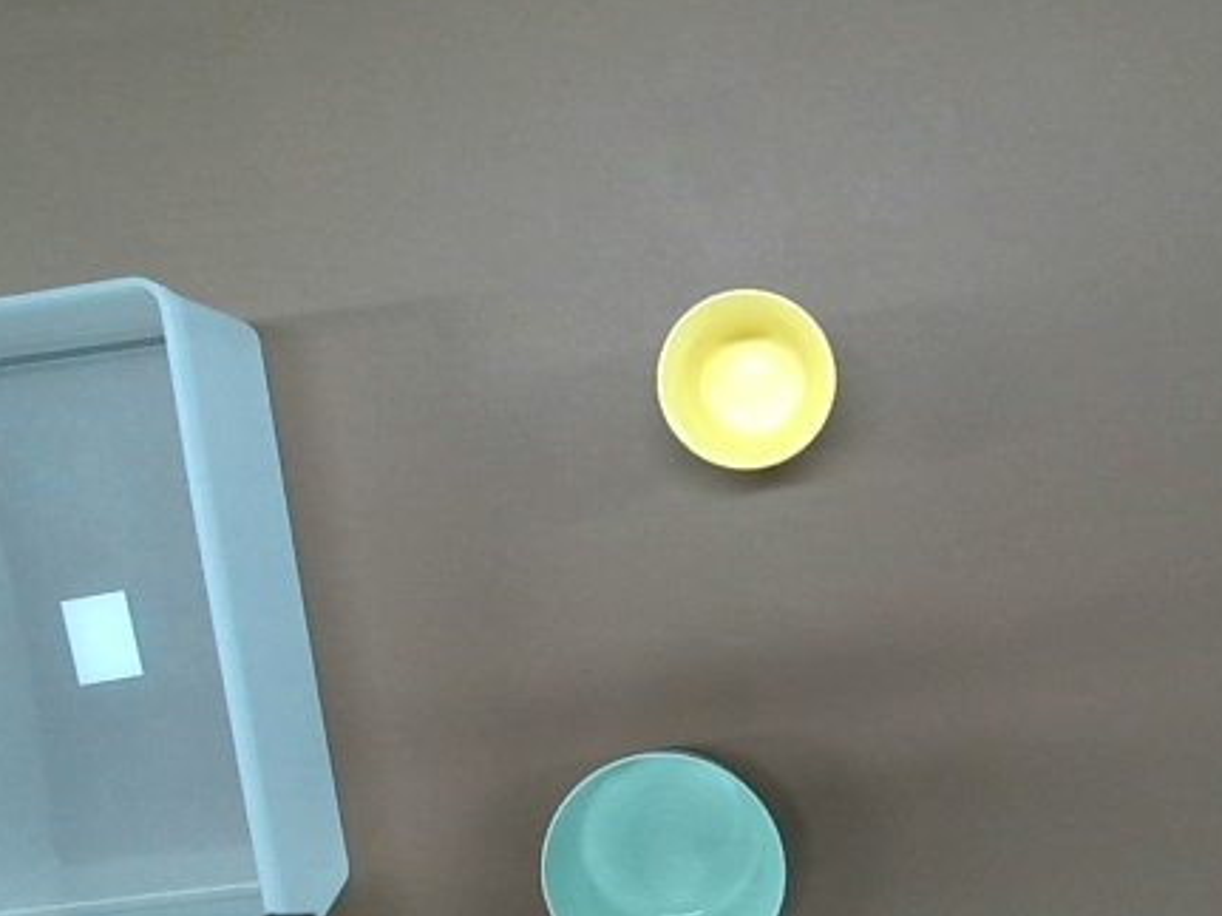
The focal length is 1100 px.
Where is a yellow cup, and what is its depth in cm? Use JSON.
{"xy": [747, 375], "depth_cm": 52.8}
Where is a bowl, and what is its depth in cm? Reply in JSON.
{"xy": [664, 857], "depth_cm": 57.8}
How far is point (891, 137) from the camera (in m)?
0.539
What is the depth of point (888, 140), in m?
0.539
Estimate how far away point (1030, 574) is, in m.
0.556
